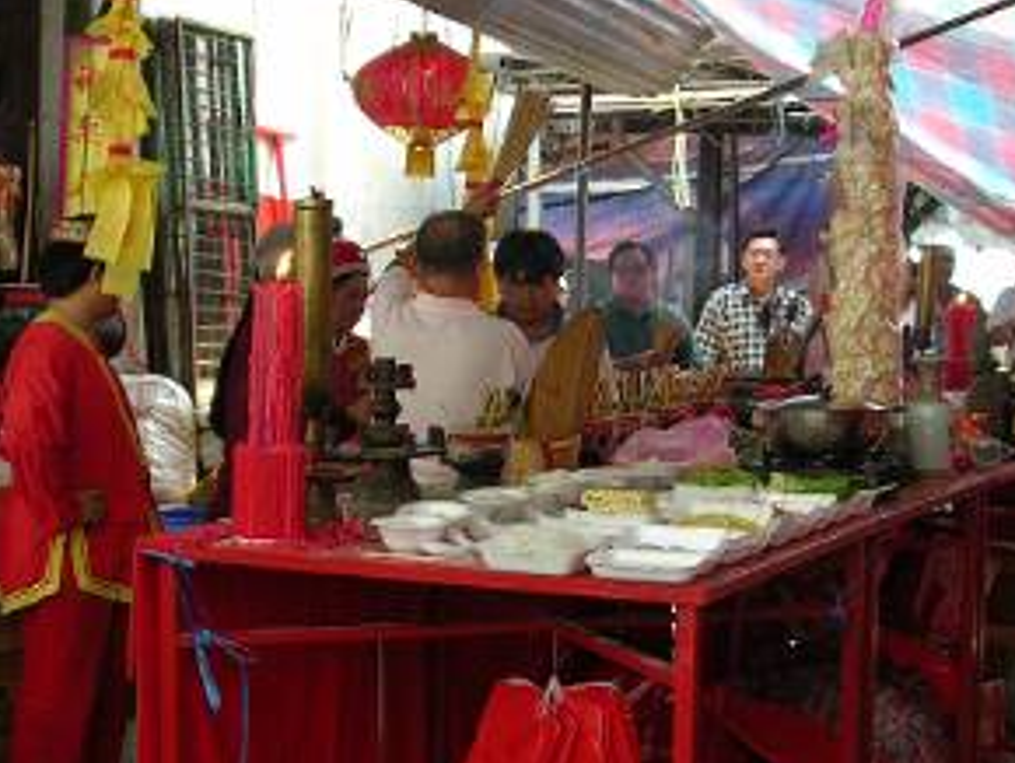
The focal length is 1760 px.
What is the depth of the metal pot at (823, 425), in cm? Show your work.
Endpoints: (759, 427), (886, 433)
True size ≈ 32.7 cm
Apparent size = √((886 − 759)² + (433 − 427)²) = 127 px
Distance from the camera = focal length × true size ÷ apparent size = 1760 × 32.7 ÷ 127 = 453.2 cm
